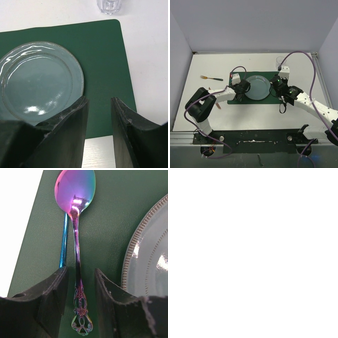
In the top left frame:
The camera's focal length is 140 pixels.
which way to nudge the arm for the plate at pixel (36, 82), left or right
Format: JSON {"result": "left"}
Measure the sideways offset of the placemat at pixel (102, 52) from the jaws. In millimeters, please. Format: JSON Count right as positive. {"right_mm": 4}
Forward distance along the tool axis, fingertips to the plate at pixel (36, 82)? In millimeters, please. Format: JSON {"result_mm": 131}
